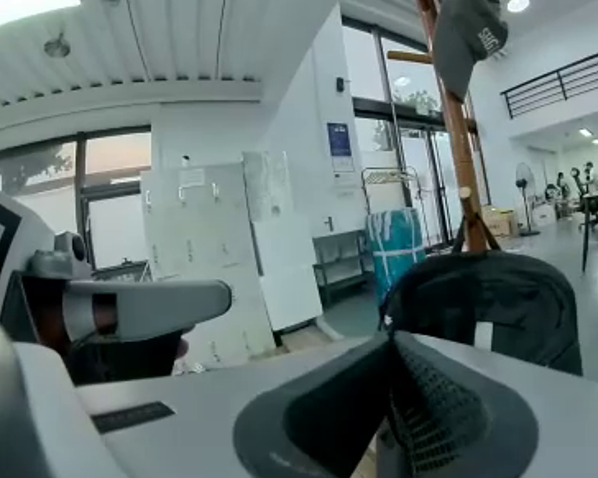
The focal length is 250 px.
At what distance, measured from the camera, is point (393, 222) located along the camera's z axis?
2.30m

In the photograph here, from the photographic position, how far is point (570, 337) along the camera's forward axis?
14.5 centimetres

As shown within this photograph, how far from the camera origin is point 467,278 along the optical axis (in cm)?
27.4

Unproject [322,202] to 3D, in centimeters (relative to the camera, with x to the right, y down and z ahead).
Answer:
(27.0, -42.6, 295.4)

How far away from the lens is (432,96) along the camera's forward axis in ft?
12.86

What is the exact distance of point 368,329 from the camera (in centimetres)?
187.3

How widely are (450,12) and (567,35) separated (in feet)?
22.17

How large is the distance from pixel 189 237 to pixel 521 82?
7060 millimetres

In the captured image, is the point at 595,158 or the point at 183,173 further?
the point at 595,158

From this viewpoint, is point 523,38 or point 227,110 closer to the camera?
point 227,110

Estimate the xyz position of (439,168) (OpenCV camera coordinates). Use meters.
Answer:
(2.531, -1.311, 3.935)

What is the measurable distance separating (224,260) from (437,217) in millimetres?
3511

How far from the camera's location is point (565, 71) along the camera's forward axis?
2448 millimetres

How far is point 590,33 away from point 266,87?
6463 mm

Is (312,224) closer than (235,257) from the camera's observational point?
No

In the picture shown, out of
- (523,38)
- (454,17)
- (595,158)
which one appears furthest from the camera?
(523,38)

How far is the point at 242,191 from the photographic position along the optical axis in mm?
2354

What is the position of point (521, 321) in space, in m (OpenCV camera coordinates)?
(0.257, 0.112, 0.215)

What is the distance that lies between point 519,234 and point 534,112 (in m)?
3.03

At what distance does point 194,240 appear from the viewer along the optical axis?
7.341 feet

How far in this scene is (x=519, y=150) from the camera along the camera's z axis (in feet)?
13.03

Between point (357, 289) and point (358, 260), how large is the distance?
1.222ft

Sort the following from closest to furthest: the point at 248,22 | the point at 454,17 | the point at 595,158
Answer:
the point at 454,17 → the point at 248,22 → the point at 595,158
